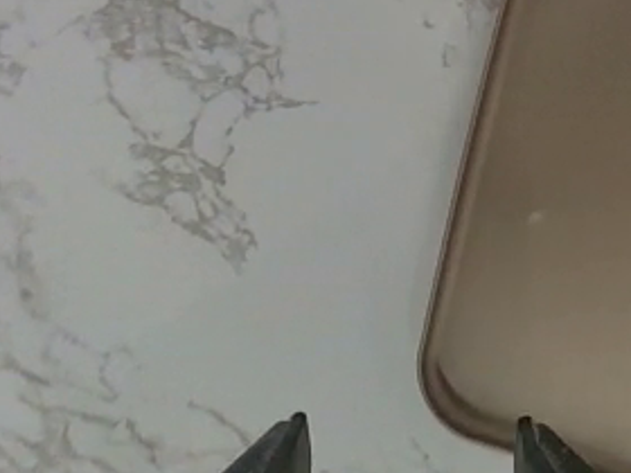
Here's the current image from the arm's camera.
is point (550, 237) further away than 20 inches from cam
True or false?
False
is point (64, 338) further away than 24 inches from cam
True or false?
False
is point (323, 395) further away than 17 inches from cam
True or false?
False
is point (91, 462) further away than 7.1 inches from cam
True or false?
True
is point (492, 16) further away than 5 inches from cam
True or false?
True
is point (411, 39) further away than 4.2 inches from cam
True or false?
True
